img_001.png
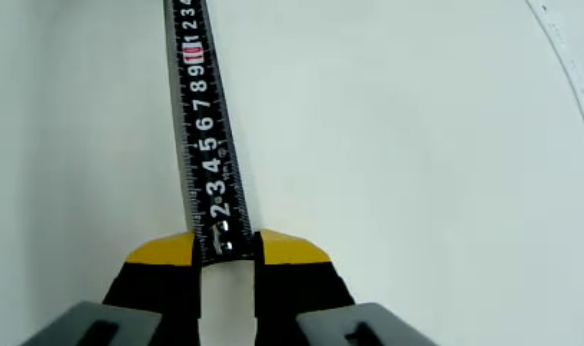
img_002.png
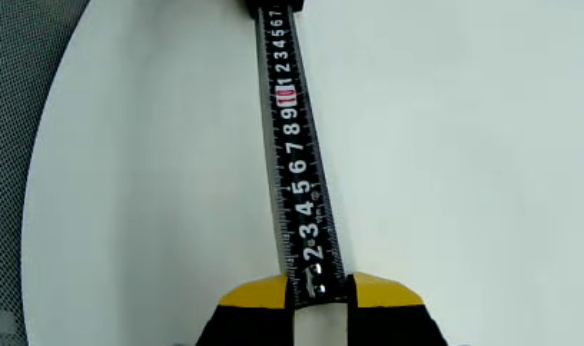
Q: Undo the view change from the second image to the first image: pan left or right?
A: Left
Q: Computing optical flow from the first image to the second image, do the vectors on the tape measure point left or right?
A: Right
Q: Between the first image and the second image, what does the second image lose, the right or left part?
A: Right
